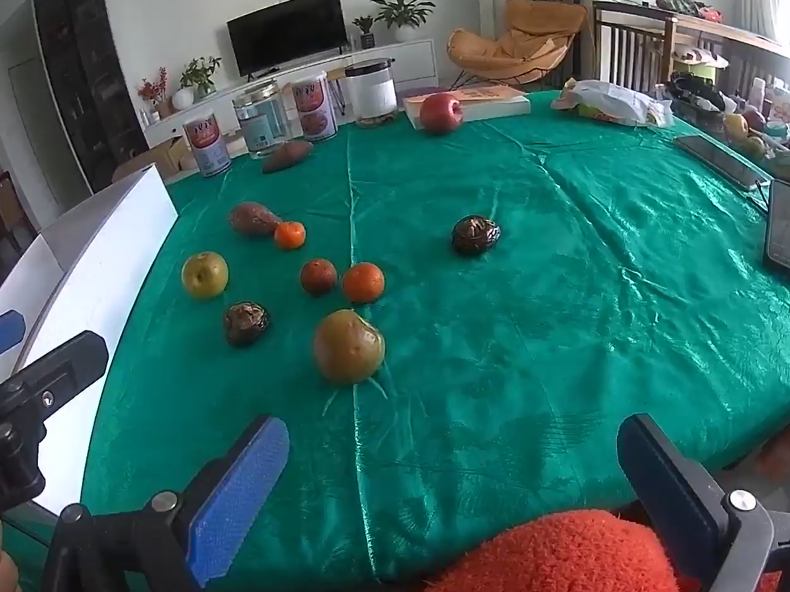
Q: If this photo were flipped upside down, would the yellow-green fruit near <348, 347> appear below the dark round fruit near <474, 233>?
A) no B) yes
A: A)
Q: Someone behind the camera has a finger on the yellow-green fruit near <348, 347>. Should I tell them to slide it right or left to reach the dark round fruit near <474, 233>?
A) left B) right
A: B)
